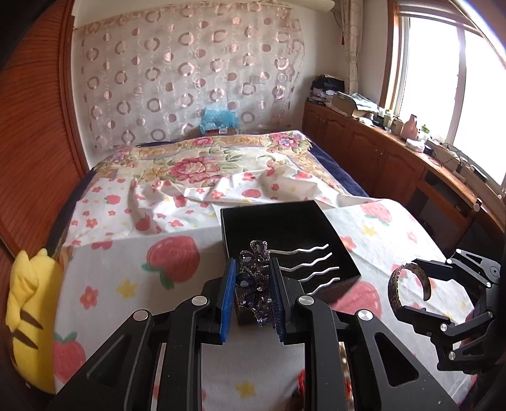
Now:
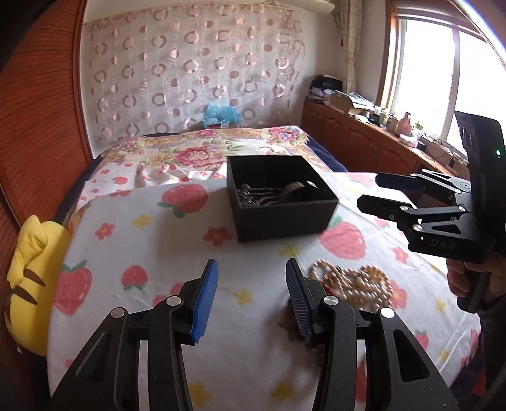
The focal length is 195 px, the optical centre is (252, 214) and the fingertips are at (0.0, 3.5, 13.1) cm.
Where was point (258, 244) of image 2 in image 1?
[260, 329]
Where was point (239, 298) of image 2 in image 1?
[241, 391]
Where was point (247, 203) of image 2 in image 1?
[246, 279]
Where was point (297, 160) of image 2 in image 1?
[308, 206]
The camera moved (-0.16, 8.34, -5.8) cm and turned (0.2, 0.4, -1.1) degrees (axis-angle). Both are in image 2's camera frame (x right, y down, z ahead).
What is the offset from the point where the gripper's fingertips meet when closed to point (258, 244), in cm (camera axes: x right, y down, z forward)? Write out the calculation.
Same point in image 1: (260, 329)
Lens distortion: too large to triangulate
Depth by eye ≈ 24.0 cm
Right of the camera = (x − centre x) × depth / focal length = (258 − 252) × 24.0 / 195 = 0.7 cm
Down from the camera = (y − centre y) × depth / focal length = (244 − 214) × 24.0 / 195 = 3.7 cm
From the fingertips = (right, down, depth) − fingertips = (0.7, 3.7, 24.0) − (0.0, 3.5, 13.1) = (0.7, 0.2, 10.9) cm
Between the fingers? no
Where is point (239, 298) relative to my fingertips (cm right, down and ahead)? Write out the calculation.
Same point in image 1: (241, 391)
Lens distortion: too large to triangulate
Depth by eye ≈ 18.5 cm
Right of the camera ≈ -1.3 cm
Down from the camera ≈ 8.5 cm
From the fingertips = (right, down, depth) − fingertips = (-1.3, 8.5, 18.5) − (0.0, 3.5, 13.1) = (-1.3, 5.0, 5.4) cm
Between the fingers? no
